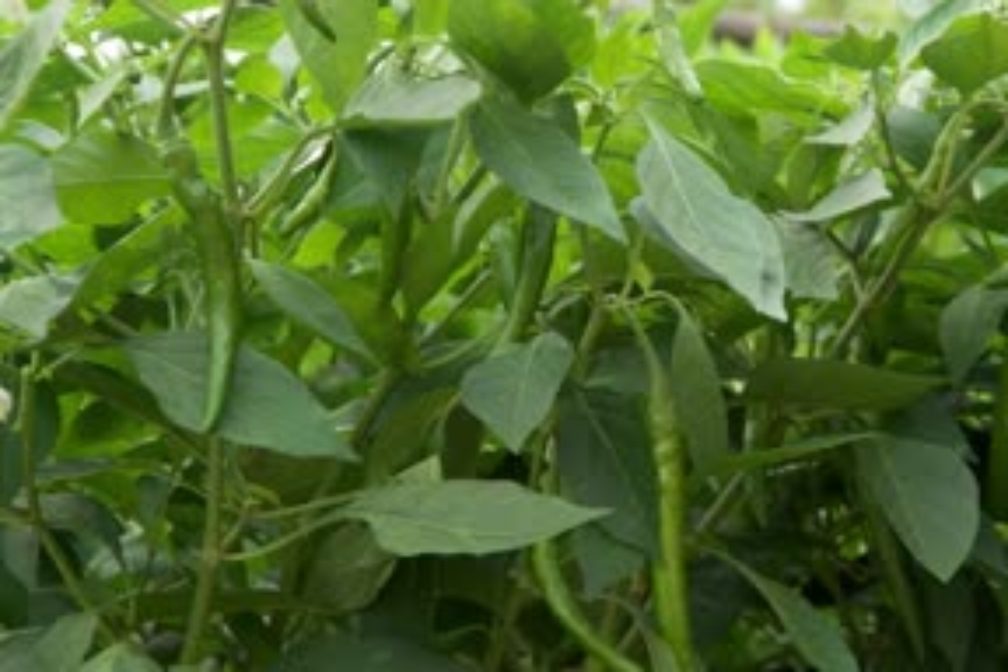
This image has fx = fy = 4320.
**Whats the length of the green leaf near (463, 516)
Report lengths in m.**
~0.09 m

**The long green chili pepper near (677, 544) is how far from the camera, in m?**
~1.59 m

